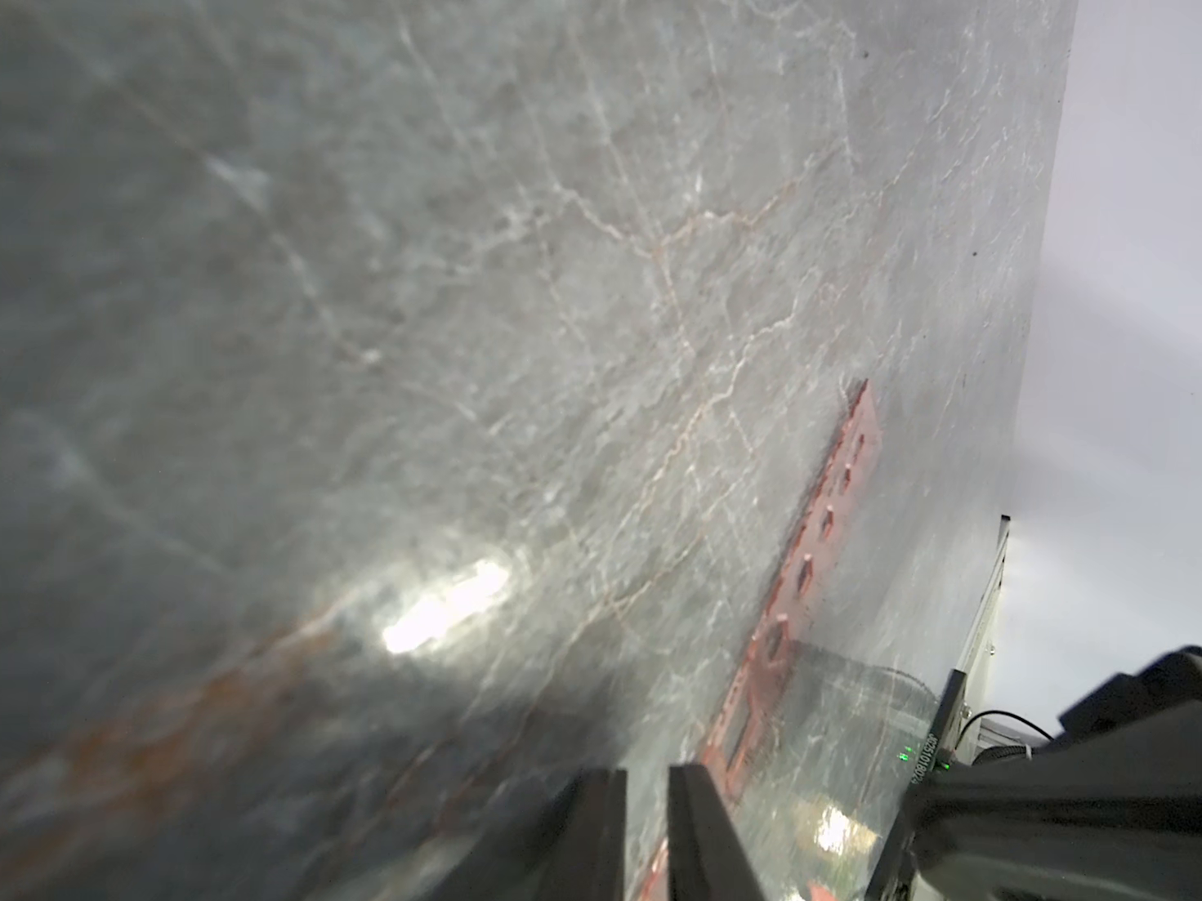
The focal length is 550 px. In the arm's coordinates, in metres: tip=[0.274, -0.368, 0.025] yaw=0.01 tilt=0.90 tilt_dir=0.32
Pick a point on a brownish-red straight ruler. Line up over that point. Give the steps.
Brownish-red straight ruler: pixel (789, 614)
Where the gripper would land: (609, 779)
Gap right in the image ≈ 0.072 m
Gap up in the image ≈ 0.003 m
Image right, in the arm's axes = (cos(yaw), sin(yaw)) = (cos(0.01), sin(0.01)) = (1.000, 0.010)
Image up, in the arm's axes = (-sin(yaw), cos(yaw)) = (-0.010, 1.000)
Move = gap right · image right + gap up · image up = 0.072 · (1.000, 0.010) + 0.003 · (-0.010, 1.000) = (0.072, 0.004) m
Goal = tip + move = (0.274, -0.368) + (0.072, 0.004) = (0.346, -0.364) m
Distance to move = √(0.072² + 0.004²) = 0.072 m
Already lined up (within 0.02 m)? 0.072 ≥ 0.02, so no
